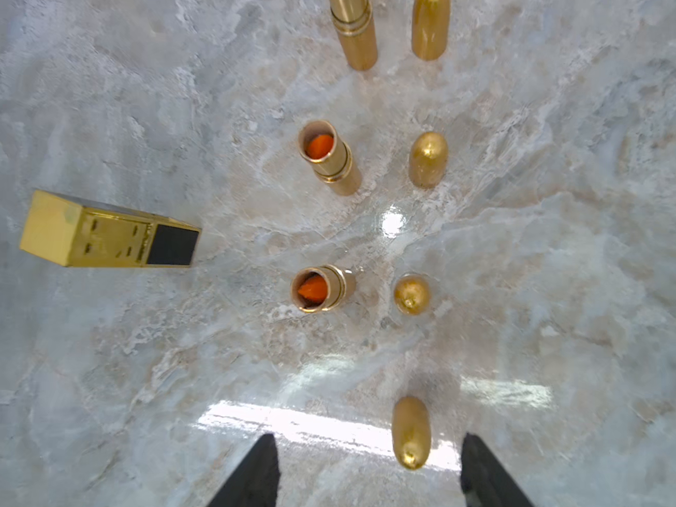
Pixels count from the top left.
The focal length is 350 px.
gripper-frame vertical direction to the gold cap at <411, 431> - down
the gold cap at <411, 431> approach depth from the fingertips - 4.3 centimetres
